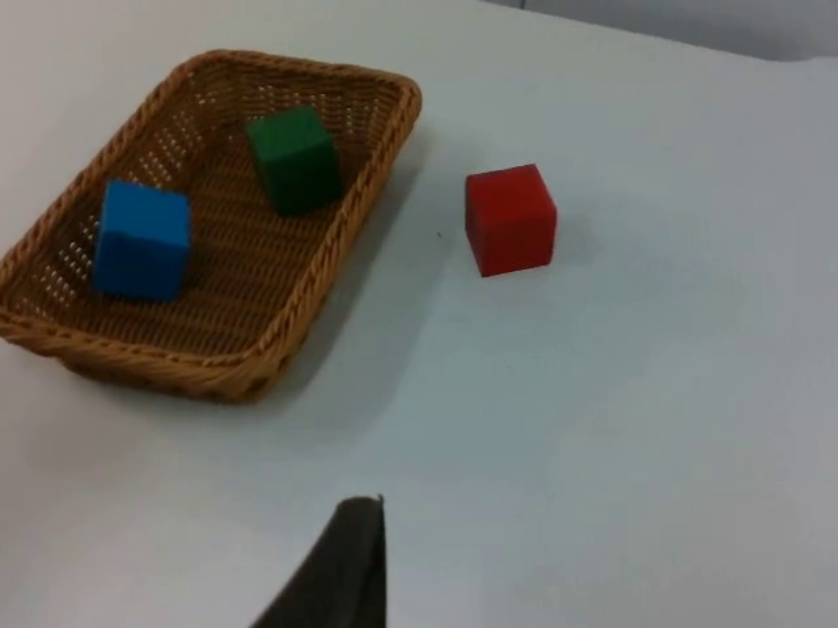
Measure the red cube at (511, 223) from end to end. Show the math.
True size ≈ 6.7 cm
Endpoints: (502, 170), (519, 269)
Size in the image = sqrt((519 - 502)^2 + (269 - 170)^2) = 100 px
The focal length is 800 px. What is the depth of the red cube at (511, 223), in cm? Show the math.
Distance from the camera = focal length * true size / size in the image = 800 * 6.7 / 100 = 53.6 cm
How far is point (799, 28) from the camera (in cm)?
68.8
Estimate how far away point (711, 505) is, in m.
0.42
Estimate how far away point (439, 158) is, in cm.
62.7
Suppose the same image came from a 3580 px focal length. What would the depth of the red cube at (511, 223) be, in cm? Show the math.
Distance from the camera = focal length * true size / size in the image = 3580 * 6.7 / 100 = 239.9 cm
